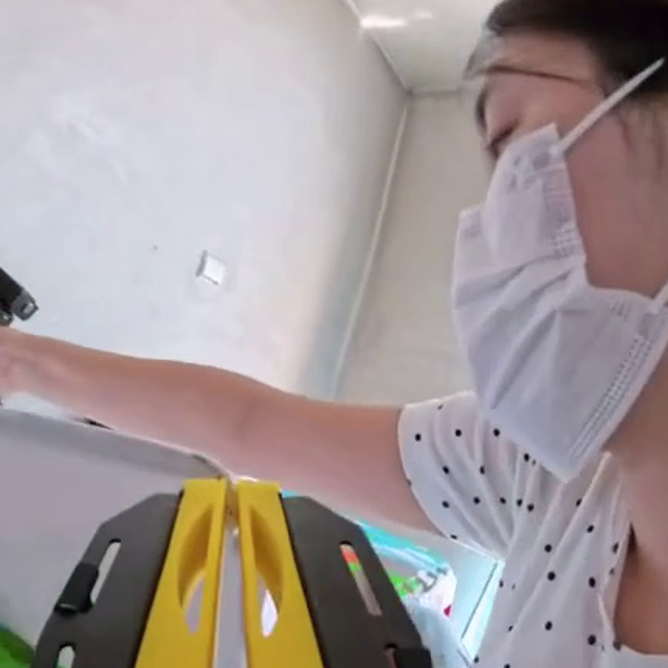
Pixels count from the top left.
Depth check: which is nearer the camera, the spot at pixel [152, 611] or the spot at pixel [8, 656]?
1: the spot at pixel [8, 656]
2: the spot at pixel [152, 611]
2
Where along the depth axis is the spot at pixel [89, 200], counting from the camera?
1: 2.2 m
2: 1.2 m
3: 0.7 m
2
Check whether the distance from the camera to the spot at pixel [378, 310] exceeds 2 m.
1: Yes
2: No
1
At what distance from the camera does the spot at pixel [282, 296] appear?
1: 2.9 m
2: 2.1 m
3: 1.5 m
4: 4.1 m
2
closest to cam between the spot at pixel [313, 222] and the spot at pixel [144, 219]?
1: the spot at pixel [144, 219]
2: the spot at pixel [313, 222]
1
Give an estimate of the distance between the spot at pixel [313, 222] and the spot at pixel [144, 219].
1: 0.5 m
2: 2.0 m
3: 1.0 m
3
